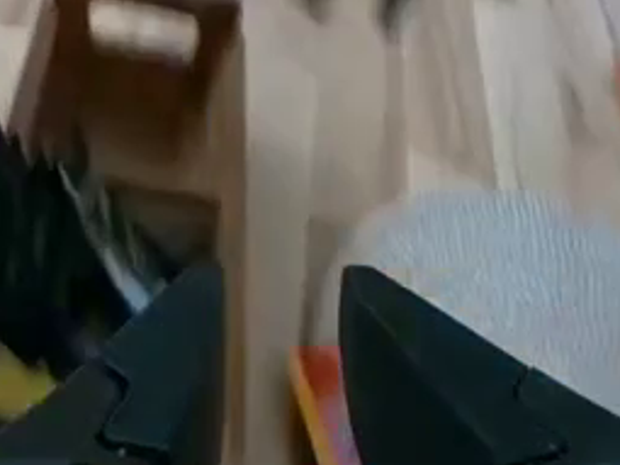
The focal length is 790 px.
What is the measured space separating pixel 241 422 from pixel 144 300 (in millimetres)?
65

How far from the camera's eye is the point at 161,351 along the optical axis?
0.250 feet

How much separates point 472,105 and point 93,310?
9.94 inches

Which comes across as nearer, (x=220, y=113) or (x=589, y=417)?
(x=589, y=417)

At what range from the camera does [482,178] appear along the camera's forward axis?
1.207ft

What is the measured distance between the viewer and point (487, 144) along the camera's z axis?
384mm

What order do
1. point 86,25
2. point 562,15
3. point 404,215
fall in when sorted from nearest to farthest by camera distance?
point 86,25, point 404,215, point 562,15

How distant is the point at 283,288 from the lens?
0.971 feet

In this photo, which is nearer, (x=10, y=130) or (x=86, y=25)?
(x=10, y=130)

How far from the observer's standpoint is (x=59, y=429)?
0.061 m

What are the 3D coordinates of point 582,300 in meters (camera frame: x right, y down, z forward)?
(0.109, 0.027, 0.335)

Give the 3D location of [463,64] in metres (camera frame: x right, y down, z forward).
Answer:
(0.079, -0.088, 0.417)

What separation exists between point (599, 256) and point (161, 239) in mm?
202

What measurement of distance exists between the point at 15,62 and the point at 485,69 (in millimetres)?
240

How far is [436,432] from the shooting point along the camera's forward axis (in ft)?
0.248

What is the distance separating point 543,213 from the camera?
0.358 metres

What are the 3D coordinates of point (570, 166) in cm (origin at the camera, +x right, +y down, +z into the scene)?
(12.4, -3.2, 39.2)

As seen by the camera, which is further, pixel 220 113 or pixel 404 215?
pixel 404 215

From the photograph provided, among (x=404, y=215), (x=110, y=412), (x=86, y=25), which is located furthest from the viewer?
(x=404, y=215)

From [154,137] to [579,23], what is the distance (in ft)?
0.953

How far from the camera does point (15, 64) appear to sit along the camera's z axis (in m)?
0.321

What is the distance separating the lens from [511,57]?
43.5 centimetres
